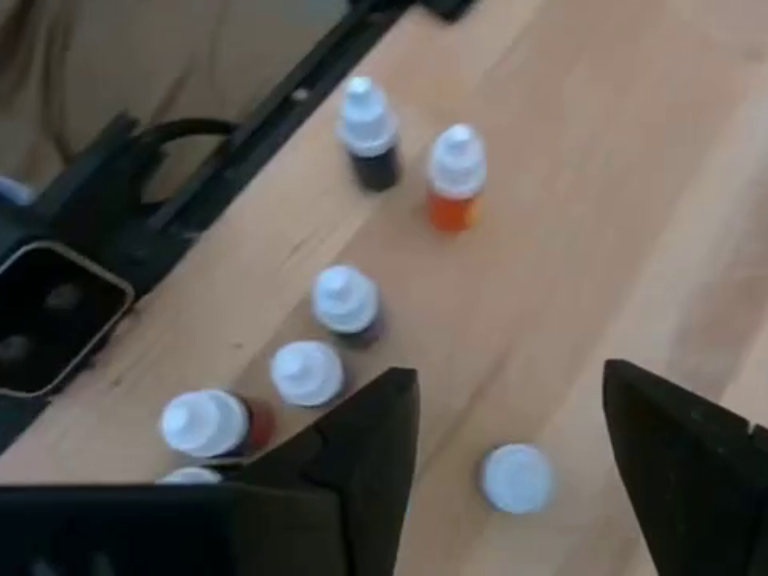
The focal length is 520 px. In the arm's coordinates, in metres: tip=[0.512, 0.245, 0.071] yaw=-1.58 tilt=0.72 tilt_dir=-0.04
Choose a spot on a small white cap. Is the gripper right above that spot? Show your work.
Small white cap: at (516, 464)
Where the gripper would land: (488, 419)
Offset right in the image: about 0.004 m
Offset up in the image: about -0.016 m
Image right, in the arm's axes = (cos(yaw), sin(yaw)) = (cos(-1.58), sin(-1.58)) = (-0.009, -1.000)
Image up, in the arm's axes = (-sin(yaw), cos(yaw)) = (1.000, -0.009)
Move = offset right * image right + offset up * image up = 0.004 * (-0.009, -1.000) + (-0.016) * (1.000, -0.009) = (-0.016, -0.004) m
Target = tip + move = (0.512, 0.245) + (-0.016, -0.004) = (0.496, 0.241) m
Length of the move = sqrt((-0.016)^2 + (-0.004)^2) = 0.016 m
Lined up (within 0.02 m)? 0.016 < 0.02, so yes
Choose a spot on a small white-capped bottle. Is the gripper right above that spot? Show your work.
Small white-capped bottle: at (367, 130)
Where the gripper would land: (488, 419)
Offset right in the image: about -0.040 m
Offset up in the image: about 0.082 m
Image right, in the arm's axes = (cos(yaw), sin(yaw)) = (cos(-1.58), sin(-1.58)) = (-0.009, -1.000)
Image up, in the arm's axes = (-sin(yaw), cos(yaw)) = (1.000, -0.009)
Move = offset right * image right + offset up * image up = -0.040 * (-0.009, -1.000) + 0.082 * (1.000, -0.009) = (0.082, 0.039) m
Target = tip + move = (0.512, 0.245) + (0.082, 0.039) = (0.594, 0.284) m
Length of the move = sqrt(0.082^2 + 0.039^2) = 0.091 m
Lined up (within 0.02 m)? 0.091 >= 0.02, so no
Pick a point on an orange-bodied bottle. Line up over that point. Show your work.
Orange-bodied bottle: at (458, 151)
Where the gripper would land: (488, 419)
Offset right in the image: about -0.012 m
Offset up in the image: about 0.074 m
Image right, in the arm's axes = (cos(yaw), sin(yaw)) = (cos(-1.58), sin(-1.58)) = (-0.009, -1.000)
Image up, in the arm's axes = (-sin(yaw), cos(yaw)) = (1.000, -0.009)
Move = offset right * image right + offset up * image up = -0.012 * (-0.009, -1.000) + 0.074 * (1.000, -0.009) = (0.074, 0.011) m
Target = tip + move = (0.512, 0.245) + (0.074, 0.011) = (0.586, 0.256) m
Length of the move = sqrt(0.074^2 + 0.011^2) = 0.075 m
Lined up to begin with (within 0.02 m)? 0.075 >= 0.02, so no
